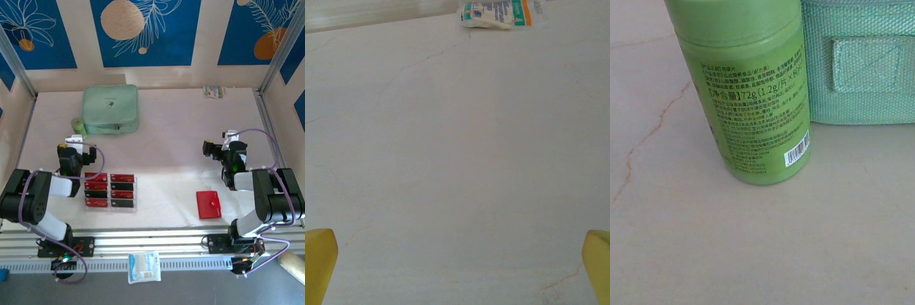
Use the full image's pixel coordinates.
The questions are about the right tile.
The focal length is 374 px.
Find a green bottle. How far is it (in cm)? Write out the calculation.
Location: (740, 59)
Opposite edges: (692, 78), (803, 41)
Span in the image = √((803 − 692)² + (78 − 41)²) = 117 px
True span ≈ 4.6 cm
Depth = focal length × true span ÷ span in the image = 374 × 4.6 ÷ 117 = 14.7 cm
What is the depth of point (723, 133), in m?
0.169
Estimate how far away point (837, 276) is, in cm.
15.6
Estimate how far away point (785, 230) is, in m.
0.173
